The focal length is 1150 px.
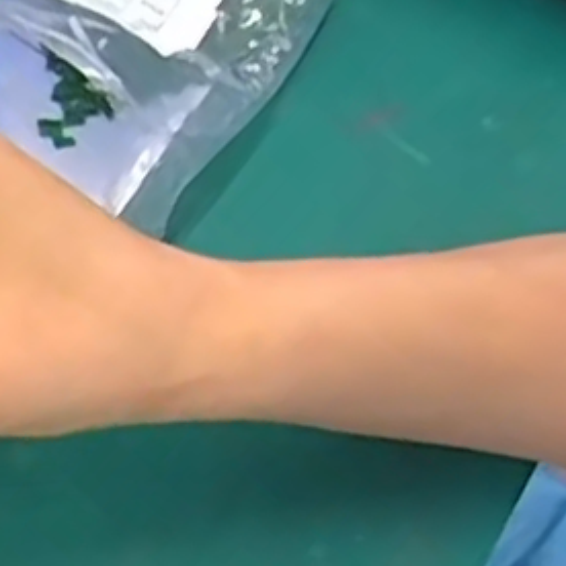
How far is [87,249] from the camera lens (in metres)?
0.222

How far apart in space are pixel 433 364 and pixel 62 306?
9.4 cm

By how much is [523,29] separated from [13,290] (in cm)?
24.9

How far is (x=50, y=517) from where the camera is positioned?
0.966 feet

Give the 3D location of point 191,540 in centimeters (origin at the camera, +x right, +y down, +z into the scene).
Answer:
(-2.4, 6.8, 29.8)

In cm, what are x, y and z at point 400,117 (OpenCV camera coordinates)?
(3.6, -5.2, 37.2)

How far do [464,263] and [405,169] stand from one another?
9.9cm

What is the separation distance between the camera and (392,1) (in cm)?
40.0

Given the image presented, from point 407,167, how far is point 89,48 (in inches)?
5.09

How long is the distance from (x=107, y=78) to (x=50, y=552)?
0.402 feet

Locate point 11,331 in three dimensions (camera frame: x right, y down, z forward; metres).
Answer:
(-0.051, 0.009, 0.210)

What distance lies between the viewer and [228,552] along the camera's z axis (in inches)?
11.78

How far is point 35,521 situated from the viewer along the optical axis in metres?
0.293

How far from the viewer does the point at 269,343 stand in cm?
24.5

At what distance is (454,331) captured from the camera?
27.2cm

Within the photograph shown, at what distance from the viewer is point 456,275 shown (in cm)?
28.1

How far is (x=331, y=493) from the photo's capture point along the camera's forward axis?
12.12 inches
